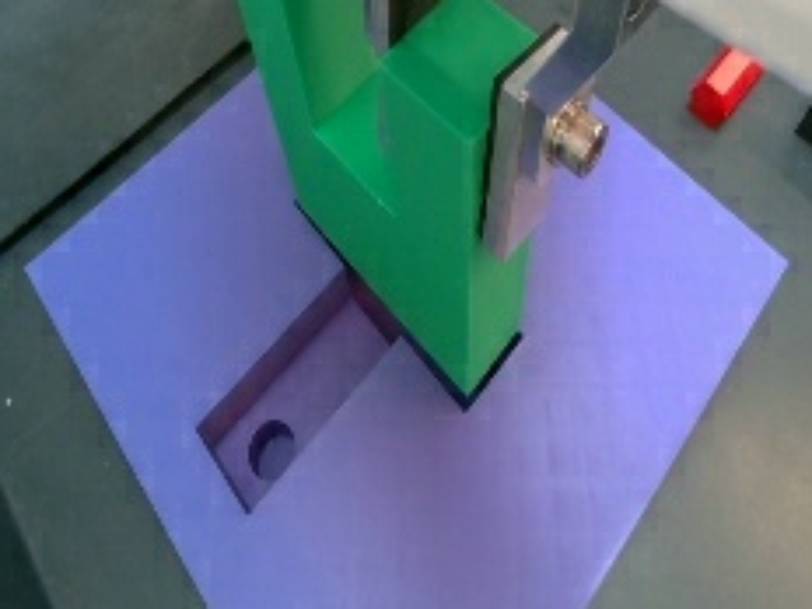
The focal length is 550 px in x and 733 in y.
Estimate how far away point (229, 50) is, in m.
0.35
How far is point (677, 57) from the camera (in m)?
0.35
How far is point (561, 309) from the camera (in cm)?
22.1
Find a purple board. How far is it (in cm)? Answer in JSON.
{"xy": [421, 561], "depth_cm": 18.6}
